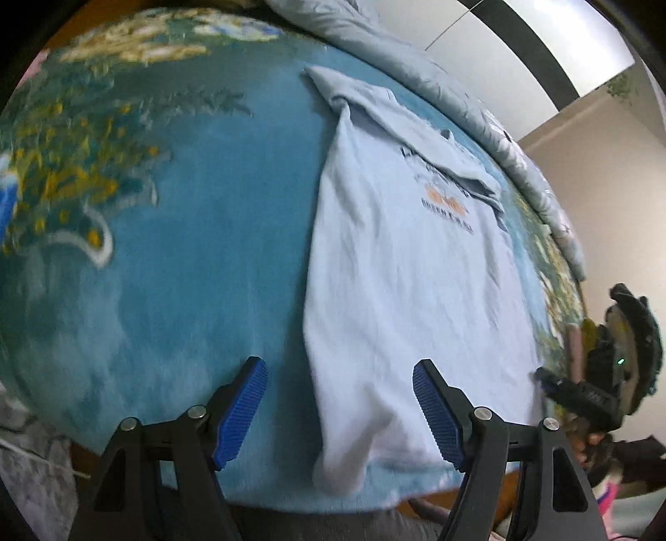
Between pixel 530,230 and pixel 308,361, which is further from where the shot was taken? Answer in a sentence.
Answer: Checking pixel 308,361 against pixel 530,230, the farther from the camera turns out to be pixel 530,230.
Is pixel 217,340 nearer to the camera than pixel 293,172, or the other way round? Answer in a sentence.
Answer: Between pixel 293,172 and pixel 217,340, the one more in the foreground is pixel 217,340.
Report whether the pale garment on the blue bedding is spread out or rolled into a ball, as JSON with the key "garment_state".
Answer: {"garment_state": "spread out"}
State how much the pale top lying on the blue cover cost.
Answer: Can't tell from the photo.
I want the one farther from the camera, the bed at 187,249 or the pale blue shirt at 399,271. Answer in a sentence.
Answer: In terms of distance to the camera, between the bed at 187,249 and the pale blue shirt at 399,271 the larger belongs to the pale blue shirt.
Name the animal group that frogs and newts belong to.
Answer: Amphibians.
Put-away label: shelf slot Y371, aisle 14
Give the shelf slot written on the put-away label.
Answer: The shelf slot is Y371.
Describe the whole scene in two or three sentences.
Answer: A pale top with a small printed design lies on a blue cover with floral patterns. Two black gripper fingers with blue pads reach in from the bottom edge. On the right there is a plain wall and a cluttered group of items, with white panels crossed by a dark band at the top.
